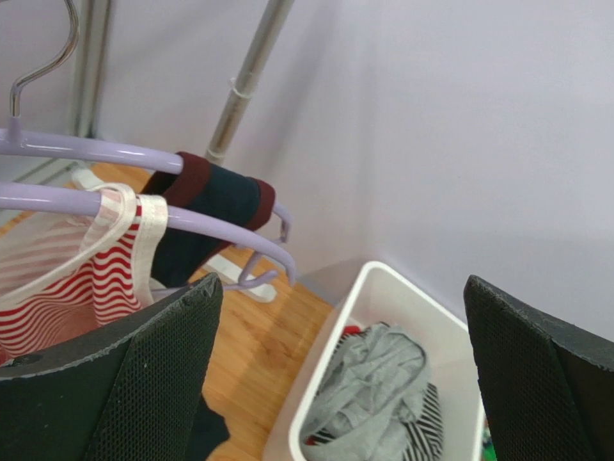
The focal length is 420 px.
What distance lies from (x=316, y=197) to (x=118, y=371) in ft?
1.961

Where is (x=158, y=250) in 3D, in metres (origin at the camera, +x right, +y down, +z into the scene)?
(-0.095, 0.013, 0.279)

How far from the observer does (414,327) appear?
2.424ft

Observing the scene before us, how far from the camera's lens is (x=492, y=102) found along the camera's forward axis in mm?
479

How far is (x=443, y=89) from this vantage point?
491mm

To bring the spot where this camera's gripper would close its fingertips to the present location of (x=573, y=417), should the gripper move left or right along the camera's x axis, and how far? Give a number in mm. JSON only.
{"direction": "right", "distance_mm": 37}

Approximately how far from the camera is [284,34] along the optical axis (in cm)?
53.0

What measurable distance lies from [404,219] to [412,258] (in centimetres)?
8.1

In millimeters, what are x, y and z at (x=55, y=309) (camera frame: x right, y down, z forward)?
(-133, 42, 232)

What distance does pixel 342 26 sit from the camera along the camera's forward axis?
0.495 m

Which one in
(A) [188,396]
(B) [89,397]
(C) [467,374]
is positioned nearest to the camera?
(B) [89,397]

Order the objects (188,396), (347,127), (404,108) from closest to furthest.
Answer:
(188,396) → (404,108) → (347,127)

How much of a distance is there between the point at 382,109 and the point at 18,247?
0.436 metres

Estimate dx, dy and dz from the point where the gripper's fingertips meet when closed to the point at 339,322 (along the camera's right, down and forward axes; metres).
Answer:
(0.035, 0.110, 0.441)

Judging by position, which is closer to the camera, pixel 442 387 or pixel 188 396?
pixel 188 396

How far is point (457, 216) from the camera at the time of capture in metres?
0.591

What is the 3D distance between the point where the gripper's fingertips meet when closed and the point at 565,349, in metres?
0.080

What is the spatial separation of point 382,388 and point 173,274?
0.388 metres

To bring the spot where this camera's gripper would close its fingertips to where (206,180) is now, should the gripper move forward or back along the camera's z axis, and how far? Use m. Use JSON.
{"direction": "forward", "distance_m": 0.100}

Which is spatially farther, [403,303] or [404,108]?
[403,303]

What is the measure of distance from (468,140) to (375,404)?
1.223 ft

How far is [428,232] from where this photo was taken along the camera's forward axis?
2.062ft

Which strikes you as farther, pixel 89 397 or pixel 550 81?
pixel 550 81

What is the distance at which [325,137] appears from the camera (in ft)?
1.967

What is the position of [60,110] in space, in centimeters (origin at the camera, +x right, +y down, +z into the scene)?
(-40.9, -20.0, 72.8)

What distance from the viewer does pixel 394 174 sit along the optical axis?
590mm

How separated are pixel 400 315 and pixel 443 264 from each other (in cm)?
13.8
